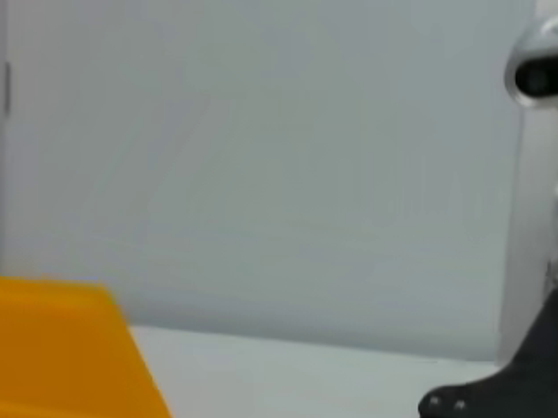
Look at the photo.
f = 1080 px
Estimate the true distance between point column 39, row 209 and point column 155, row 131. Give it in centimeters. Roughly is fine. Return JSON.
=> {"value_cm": 12}
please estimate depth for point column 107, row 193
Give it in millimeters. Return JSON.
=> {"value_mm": 857}
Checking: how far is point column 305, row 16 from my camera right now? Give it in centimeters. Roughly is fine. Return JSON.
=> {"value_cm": 80}
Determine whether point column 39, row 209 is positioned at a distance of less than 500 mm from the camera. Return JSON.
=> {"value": false}
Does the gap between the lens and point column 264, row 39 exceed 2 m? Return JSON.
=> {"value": false}
